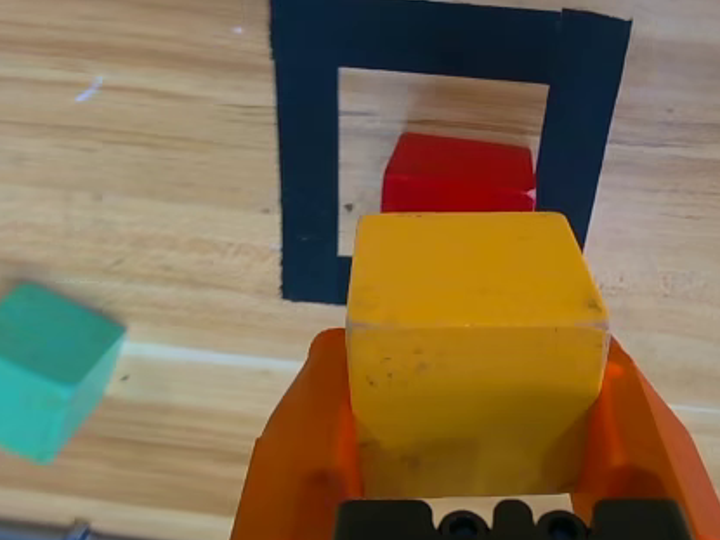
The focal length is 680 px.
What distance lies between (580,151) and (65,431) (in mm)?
200

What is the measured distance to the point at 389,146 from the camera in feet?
0.707

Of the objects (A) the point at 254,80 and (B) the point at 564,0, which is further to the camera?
(A) the point at 254,80

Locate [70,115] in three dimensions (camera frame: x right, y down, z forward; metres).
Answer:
(-0.092, -0.049, 0.231)

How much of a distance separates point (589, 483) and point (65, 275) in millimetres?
212

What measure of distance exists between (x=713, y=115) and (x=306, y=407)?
0.153 m

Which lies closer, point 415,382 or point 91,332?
point 415,382

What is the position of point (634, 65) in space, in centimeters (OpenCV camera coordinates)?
(7.8, -5.9, 19.0)

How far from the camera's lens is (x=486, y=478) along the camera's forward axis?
12.2 centimetres

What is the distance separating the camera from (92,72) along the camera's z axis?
0.731 feet

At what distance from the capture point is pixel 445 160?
190 millimetres

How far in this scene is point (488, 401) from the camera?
11.3 cm

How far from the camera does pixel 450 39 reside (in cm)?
19.7

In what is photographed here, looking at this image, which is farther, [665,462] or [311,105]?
[311,105]

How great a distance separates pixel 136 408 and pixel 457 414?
0.206 m

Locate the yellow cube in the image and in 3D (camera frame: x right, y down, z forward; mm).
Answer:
(474, 337), at (18, 11, 106)

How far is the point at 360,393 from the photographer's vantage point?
0.370 feet

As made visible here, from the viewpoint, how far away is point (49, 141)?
9.33 inches
